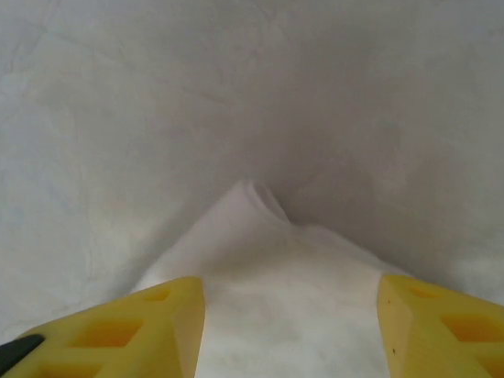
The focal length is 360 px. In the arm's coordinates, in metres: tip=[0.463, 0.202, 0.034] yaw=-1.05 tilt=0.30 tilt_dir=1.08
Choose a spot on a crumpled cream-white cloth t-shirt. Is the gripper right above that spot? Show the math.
Crumpled cream-white cloth t-shirt: at (269, 245)
Going straight down, the gripper lands at: (296, 266)
Error right in the picture ≈ -0.008 m
Error up in the picture ≈ 0.007 m
Picture right, in the arm's axes = (cos(yaw), sin(yaw)) = (cos(-1.05), sin(-1.05)) = (0.498, -0.867)
Picture up, in the arm's axes = (-sin(yaw), cos(yaw)) = (0.867, 0.498)
Move = error right × picture right + error up × picture up = -0.008 × (0.498, -0.867) + 0.007 × (0.867, 0.498) = (0.002, 0.010) m
New position = tip + move = (0.463, 0.202) + (0.002, 0.010) = (0.465, 0.212) m
Distance to move = √(0.002² + 0.010²) = 0.010 m
Lined up (within 0.02 m)? 0.010 < 0.02, so yes
